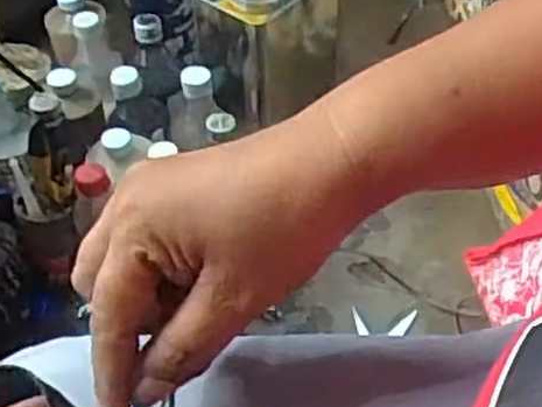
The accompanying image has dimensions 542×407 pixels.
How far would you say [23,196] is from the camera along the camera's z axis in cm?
82.9

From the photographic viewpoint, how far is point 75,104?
3.013 ft

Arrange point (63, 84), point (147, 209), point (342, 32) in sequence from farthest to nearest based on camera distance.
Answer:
point (342, 32) > point (63, 84) > point (147, 209)

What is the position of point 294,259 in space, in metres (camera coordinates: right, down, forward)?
(0.009, 0.020, 0.289)

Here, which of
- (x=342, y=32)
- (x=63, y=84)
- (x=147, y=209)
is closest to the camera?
(x=147, y=209)

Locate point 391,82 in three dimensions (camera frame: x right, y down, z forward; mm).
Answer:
(46, -46, 304)

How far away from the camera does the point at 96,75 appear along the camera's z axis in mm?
1000

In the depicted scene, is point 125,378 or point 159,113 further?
point 159,113

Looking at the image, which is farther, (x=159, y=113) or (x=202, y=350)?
(x=159, y=113)

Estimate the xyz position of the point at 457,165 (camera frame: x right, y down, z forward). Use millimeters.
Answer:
(71, -15, 301)

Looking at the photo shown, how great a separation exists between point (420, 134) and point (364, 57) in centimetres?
88.4

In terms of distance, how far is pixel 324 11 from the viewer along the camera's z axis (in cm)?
117.7

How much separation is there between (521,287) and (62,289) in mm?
486

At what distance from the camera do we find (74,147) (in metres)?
0.833

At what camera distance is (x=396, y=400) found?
33.2cm

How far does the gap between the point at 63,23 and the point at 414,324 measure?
551mm

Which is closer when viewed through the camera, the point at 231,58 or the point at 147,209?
the point at 147,209

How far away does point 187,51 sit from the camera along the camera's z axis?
1027mm

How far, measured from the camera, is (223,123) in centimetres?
81.7

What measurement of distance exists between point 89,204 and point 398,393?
55.5cm

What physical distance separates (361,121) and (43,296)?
0.638 meters

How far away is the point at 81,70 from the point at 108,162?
0.159 metres

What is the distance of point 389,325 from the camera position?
88.9 centimetres
